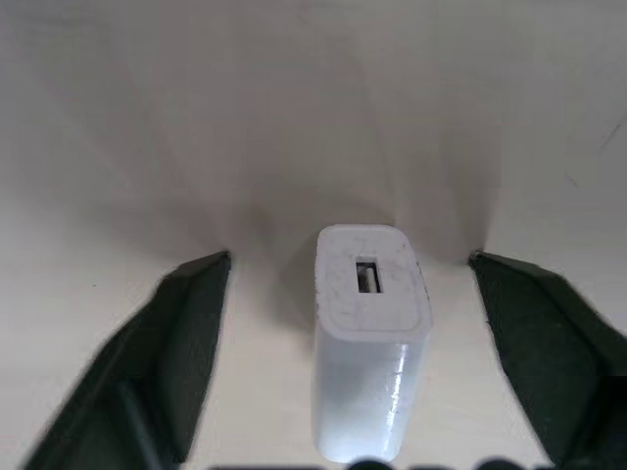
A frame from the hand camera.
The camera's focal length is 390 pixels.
- I need to know if the charger at (x=371, y=338) is closer than 0.2 m to the camera.
- yes
- Can you tell me whether point (x=546, y=33) or point (x=464, y=205) is closer to the camera?
- point (x=546, y=33)
- Where along the depth axis is point (x=257, y=79), counting from the camera? Use meters.
- 0.075 m
- distance from camera to point (x=411, y=392)? Use meters.
- 0.086 m
- Measure the straight-line distance from point (x=510, y=260) to the charger at (x=371, y=338). Use meters.
- 0.038 m
- depth from camera for point (x=510, y=260)
Use meters.
- 0.086 m
